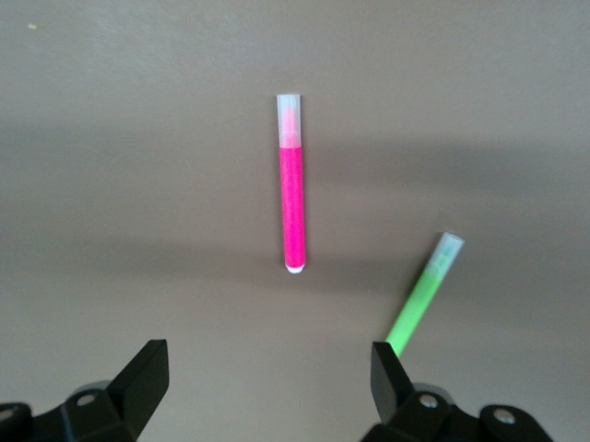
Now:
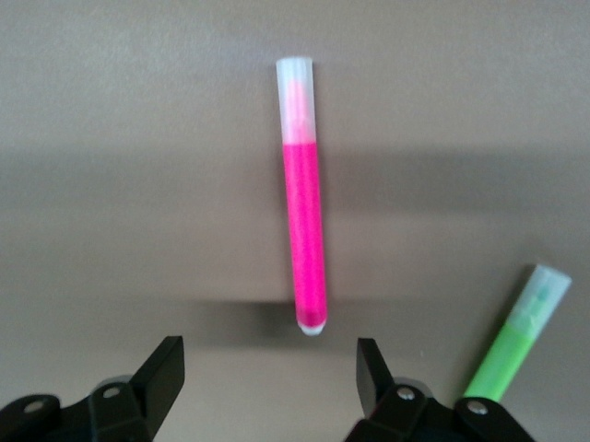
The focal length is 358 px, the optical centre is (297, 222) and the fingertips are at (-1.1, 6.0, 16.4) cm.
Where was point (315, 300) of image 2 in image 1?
[298, 252]
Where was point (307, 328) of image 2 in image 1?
[291, 268]
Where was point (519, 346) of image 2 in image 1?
[431, 286]
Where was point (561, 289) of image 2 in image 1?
[458, 248]
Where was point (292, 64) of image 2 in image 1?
[287, 99]
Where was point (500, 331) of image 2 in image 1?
[420, 276]
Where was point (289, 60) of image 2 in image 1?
[285, 96]
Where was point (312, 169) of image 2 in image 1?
[297, 164]
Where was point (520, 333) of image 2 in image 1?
[432, 278]
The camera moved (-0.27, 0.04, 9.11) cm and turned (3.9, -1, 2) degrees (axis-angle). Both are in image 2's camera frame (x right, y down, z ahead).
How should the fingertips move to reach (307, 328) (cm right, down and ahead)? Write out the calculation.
Same point in image 1: (291, 268)
Lens distortion: small
With the camera's turn undone = (291, 268) rotated by (-3.9, 1, -2) degrees = (299, 293)
Disparity in y = 293 - 328 = -35 px
Pixels from centre = 293 - 222 = 71 px
Depth = (focal length * move down - pixels from centre * move ahead) / disparity = (358 * 0.04 - 71 * 9.11) / (-35) = (14.32 - 646.81) / (-35) = -632.49 / (-35) = 18.1 cm
Right of the camera = (x - centre x) * depth / focal length = (307 - 297) * 18.1 / 358 = 0.5 cm
Down from the camera = (y - centre y) * depth / focal length = (328 - 222) * 18.1 / 358 = 5.4 cm
Offset = (right, down, depth) - fingertips = (0.5, 5.4, 18.1) - (-1.1, 6.0, 16.4) = (1.6, -0.6, 1.7) cm
Between the fingers? no
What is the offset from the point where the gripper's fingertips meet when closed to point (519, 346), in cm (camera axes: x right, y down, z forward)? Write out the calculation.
Same point in image 1: (431, 286)
Lens distortion: small
With the camera's turn undone = (431, 286) rotated by (-3.9, 1, -2) degrees = (443, 307)
Disparity in x = 443 - 519 = -76 px
Pixels from centre = 443 - 297 = 146 px
Depth = (focal length * move right - pixels from centre * move ahead) / disparity = (358 * (-0.27) - 146 * 9.11) / (-76) = (-96.66 - 1330.06) / (-76) = -1426.72 / (-76) = 18.8 cm
Right of the camera ≈ 11.8 cm
Down from the camera ≈ 6.6 cm
Offset = (right, down, depth) - fingertips = (11.8, 6.6, 18.8) - (-1.1, 6.0, 16.4) = (12.9, 0.6, 2.4) cm
Between the fingers? no
